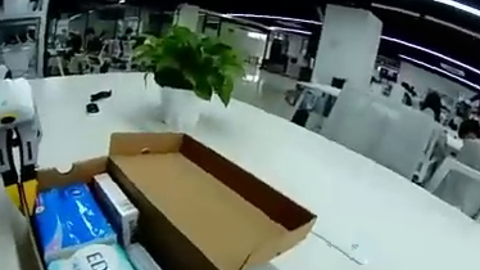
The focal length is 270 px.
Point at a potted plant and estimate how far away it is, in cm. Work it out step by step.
Location: (194, 66)
Edges: (160, 87), (235, 52)
Span in pixels = sqrt((235 - 160)^2 + (87 - 52)^2) = 83 px
Actual span: about 25.5 cm
Distance from the camera = focal length * actual span / span in pixels = 270 * 25.5 / 83 = 83.0 cm
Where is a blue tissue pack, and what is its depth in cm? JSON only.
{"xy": [68, 219], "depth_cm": 31.6}
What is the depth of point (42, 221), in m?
0.30
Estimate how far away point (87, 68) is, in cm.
459.1
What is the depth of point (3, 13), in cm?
145.6
